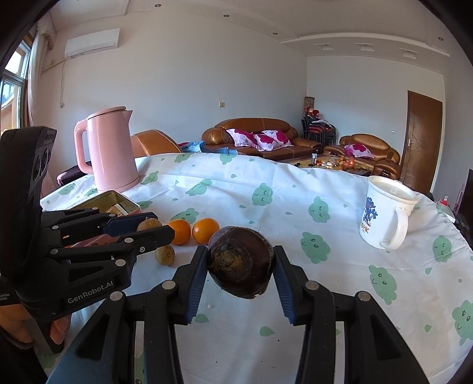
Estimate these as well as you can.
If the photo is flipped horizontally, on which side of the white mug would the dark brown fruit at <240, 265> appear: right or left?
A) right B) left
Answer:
A) right
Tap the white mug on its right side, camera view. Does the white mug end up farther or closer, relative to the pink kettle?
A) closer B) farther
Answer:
A) closer
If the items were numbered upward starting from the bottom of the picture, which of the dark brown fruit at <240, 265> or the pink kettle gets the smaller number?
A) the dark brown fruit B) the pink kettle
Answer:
A) the dark brown fruit
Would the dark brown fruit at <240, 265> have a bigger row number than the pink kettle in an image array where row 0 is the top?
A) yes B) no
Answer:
A) yes
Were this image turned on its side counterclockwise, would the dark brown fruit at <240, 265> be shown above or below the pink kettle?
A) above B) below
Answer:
A) above
